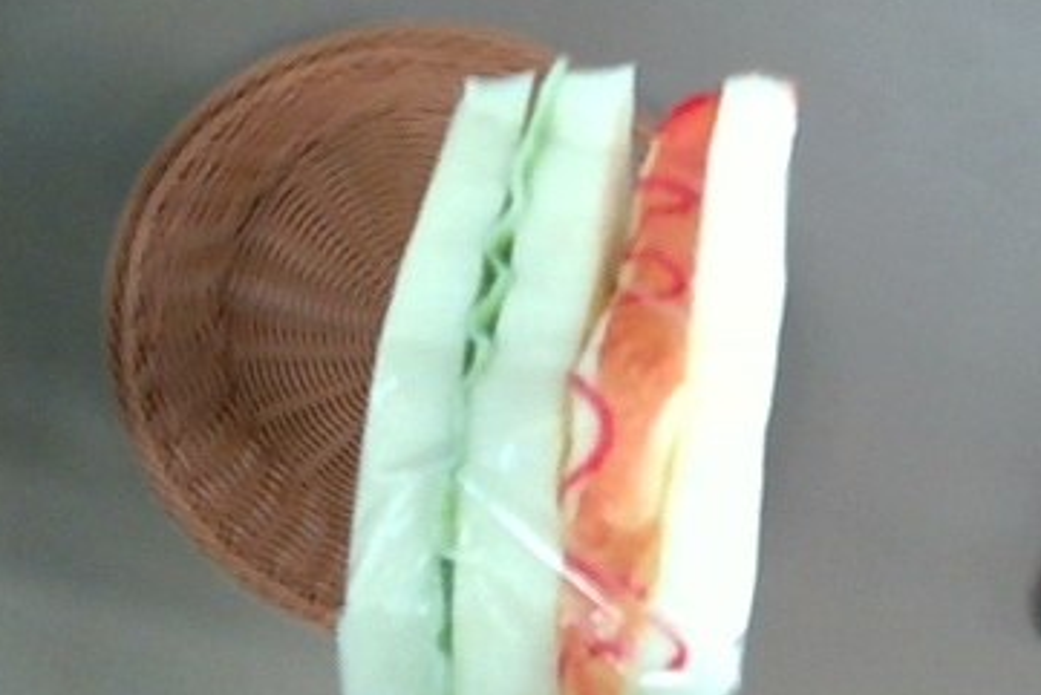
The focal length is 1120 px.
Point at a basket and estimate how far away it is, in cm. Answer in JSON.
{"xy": [272, 217], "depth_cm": 53.2}
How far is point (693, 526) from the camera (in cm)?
11.3
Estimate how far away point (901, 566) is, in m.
0.583
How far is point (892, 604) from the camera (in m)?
0.588
